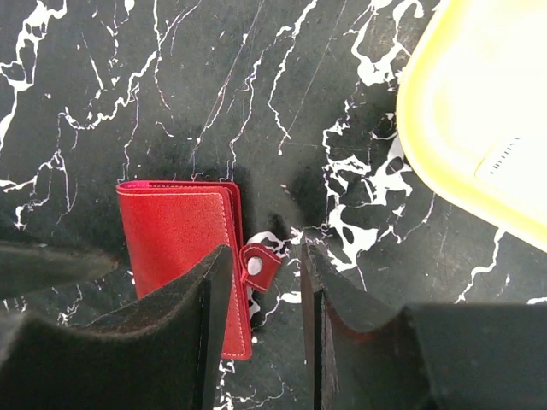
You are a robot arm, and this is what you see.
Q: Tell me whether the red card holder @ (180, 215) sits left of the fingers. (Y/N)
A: Y.
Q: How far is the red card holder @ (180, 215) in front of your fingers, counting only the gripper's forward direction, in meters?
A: 0.045
